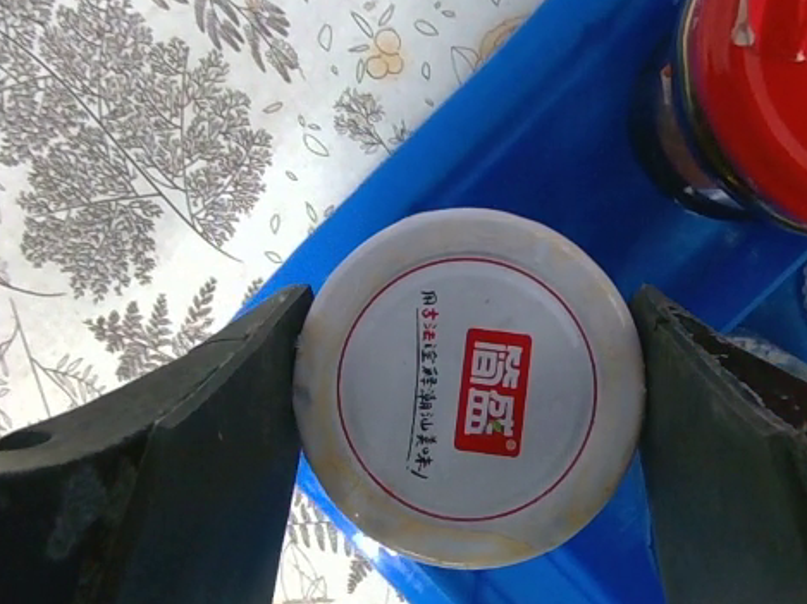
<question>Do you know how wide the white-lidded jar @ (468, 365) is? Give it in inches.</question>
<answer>Approx. 2.3 inches.</answer>
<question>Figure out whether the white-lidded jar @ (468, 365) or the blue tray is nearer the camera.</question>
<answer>The white-lidded jar.</answer>
